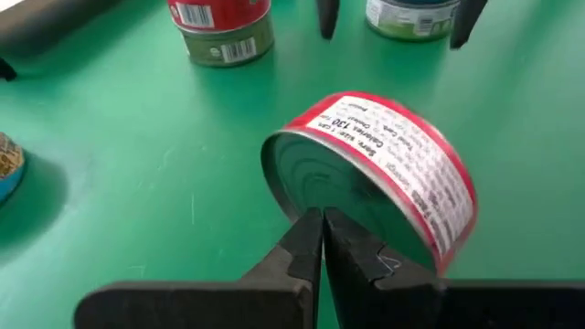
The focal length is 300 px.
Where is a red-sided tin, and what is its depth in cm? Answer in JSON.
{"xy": [199, 15], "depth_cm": 22.0}
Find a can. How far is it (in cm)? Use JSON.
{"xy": [360, 159], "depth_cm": 8.2}
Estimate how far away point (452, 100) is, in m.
0.217
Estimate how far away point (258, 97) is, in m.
0.232
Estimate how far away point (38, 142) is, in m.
0.217
